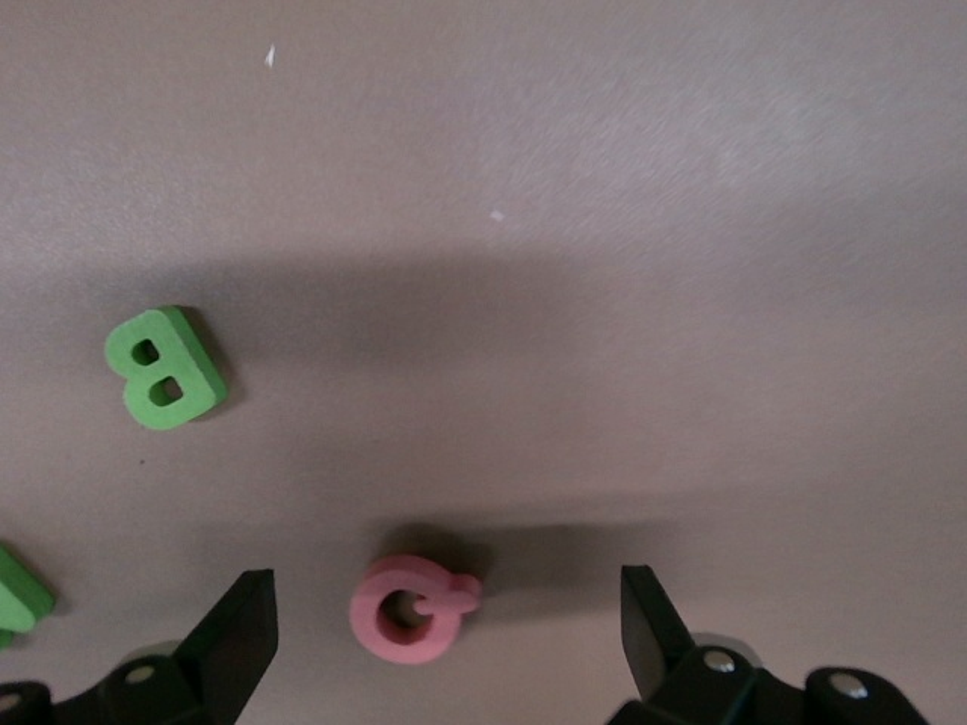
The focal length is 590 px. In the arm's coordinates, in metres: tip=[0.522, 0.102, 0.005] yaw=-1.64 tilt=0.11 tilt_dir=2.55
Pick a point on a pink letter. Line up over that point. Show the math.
Pink letter: at (401, 612)
Going straight down, the gripper lands at: (452, 554)
Error right in the image ≈ -0.017 m
Error up in the image ≈ -0.020 m
Image right, in the arm's axes = (cos(yaw), sin(yaw)) = (cos(-1.64), sin(-1.64)) = (-0.069, -0.998)
Image up, in the arm's axes = (-sin(yaw), cos(yaw)) = (0.998, -0.069)
Move = error right * image right + error up * image up = -0.017 * (-0.069, -0.998) + (-0.020) * (0.998, -0.069) = (-0.019, 0.018) m
Target = tip + move = (0.522, 0.102) + (-0.019, 0.018) = (0.503, 0.120) m
Distance to move = sqrt((-0.019)^2 + 0.018^2) = 0.026 m
Lined up to begin with (within 0.02 m)? 0.026 >= 0.02, so no
